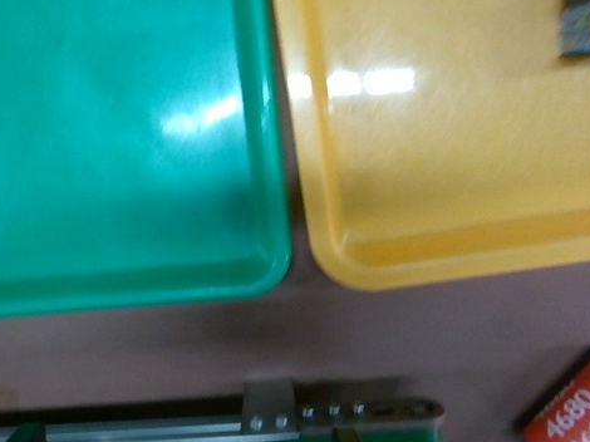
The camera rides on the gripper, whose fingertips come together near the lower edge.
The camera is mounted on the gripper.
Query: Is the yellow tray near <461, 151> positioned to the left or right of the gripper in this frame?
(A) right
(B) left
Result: A
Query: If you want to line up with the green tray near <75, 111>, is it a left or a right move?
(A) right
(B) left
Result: B
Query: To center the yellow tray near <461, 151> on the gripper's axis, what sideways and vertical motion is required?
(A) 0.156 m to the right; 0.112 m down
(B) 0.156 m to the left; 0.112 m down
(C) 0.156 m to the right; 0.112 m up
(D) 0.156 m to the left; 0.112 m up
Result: C
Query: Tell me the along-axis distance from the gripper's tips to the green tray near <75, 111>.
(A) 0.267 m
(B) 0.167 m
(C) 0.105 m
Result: B
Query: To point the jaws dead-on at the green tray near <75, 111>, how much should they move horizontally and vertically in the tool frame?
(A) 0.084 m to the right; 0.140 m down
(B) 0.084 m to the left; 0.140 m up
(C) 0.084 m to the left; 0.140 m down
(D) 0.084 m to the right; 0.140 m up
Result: B
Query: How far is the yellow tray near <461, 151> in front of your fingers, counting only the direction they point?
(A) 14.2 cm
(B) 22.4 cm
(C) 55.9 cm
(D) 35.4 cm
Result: A
